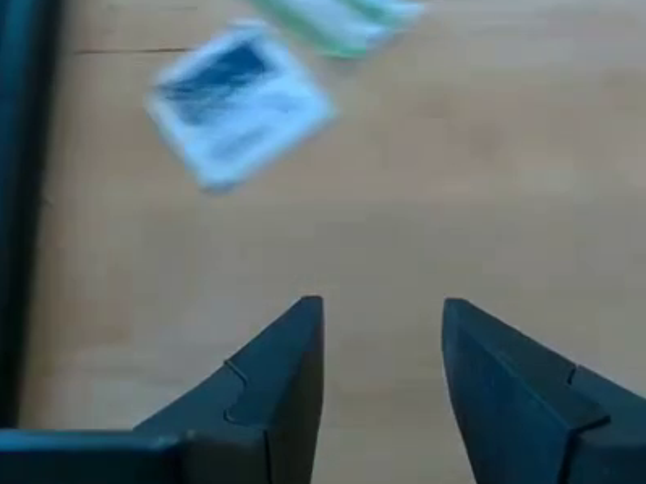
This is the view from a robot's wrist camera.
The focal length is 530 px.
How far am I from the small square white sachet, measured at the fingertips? 4.5 inches
